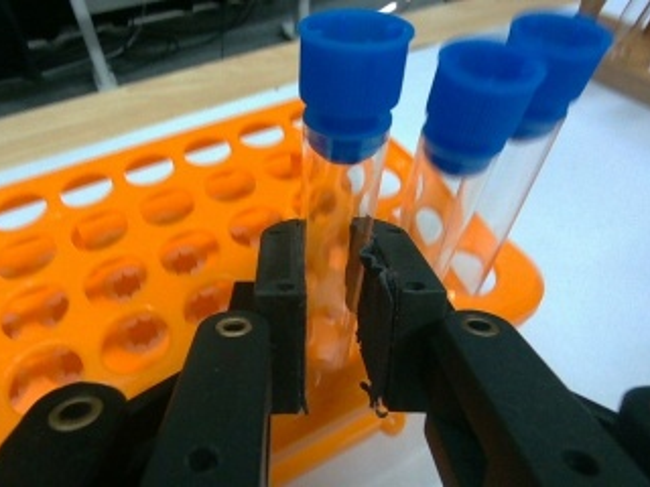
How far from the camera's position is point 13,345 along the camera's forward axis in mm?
107

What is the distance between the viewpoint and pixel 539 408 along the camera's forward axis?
5.6cm

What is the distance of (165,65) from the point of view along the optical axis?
158.4 cm

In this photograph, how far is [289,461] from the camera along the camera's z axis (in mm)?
98

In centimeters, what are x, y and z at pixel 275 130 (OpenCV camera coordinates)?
(-2.1, -4.7, 18.3)

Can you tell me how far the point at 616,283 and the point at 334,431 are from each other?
15.6 cm

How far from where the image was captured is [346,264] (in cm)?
7.9

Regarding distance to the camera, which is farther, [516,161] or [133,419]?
[516,161]

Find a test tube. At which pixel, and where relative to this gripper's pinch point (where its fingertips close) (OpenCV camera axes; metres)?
(336, 218), offset (0.002, -0.012, -0.043)

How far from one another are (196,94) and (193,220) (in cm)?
21.6

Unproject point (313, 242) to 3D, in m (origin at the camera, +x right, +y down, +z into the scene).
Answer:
(-0.002, 0.000, 0.076)

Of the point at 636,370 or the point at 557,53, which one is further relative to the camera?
the point at 636,370

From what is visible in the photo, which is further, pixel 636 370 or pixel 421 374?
pixel 636 370

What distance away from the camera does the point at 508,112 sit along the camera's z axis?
2.70 inches

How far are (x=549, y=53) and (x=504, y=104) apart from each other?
0.053ft

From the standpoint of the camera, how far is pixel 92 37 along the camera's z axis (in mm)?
1322

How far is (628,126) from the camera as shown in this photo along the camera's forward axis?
0.268m
